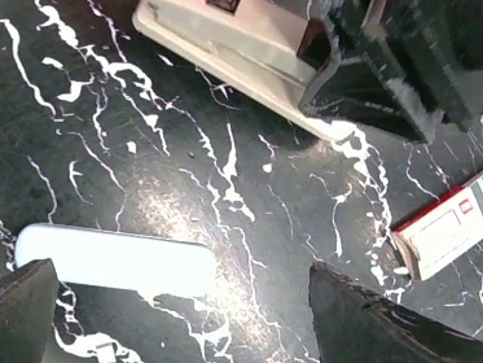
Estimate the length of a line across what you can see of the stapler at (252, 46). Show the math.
True size ≈ 5.2 cm
Edges: (230, 84), (277, 5)
Size in pixels = sqrt((277 - 230)^2 + (84 - 5)^2) = 92 px
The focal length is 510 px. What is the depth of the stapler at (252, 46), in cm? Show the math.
Distance from the camera = focal length * true size / size in pixels = 510 * 5.2 / 92 = 28.8 cm
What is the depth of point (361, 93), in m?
0.25
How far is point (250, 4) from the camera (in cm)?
26.6
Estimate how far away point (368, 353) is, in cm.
10.1
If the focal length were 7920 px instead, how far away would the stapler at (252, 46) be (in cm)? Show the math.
Distance from the camera = focal length * true size / size in pixels = 7920 * 5.2 / 92 = 447.7 cm
